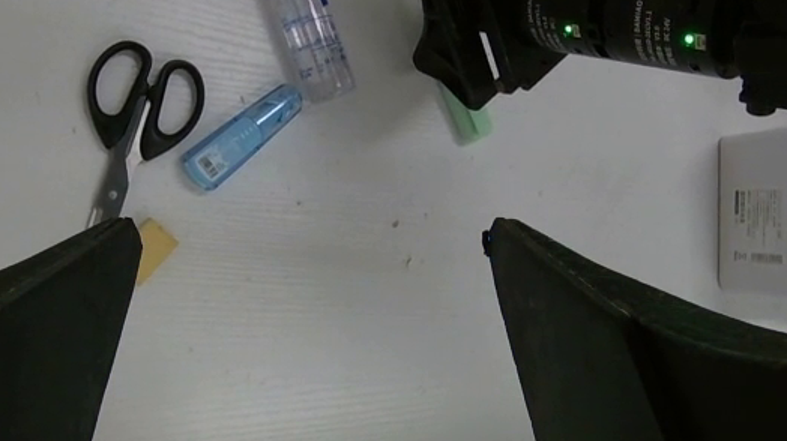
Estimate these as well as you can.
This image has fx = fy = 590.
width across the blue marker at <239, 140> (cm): 2.4
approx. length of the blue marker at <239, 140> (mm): 84
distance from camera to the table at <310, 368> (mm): 365
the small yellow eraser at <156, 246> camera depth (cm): 32.4
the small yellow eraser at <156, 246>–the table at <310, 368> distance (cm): 12.3
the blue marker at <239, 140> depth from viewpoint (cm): 34.4
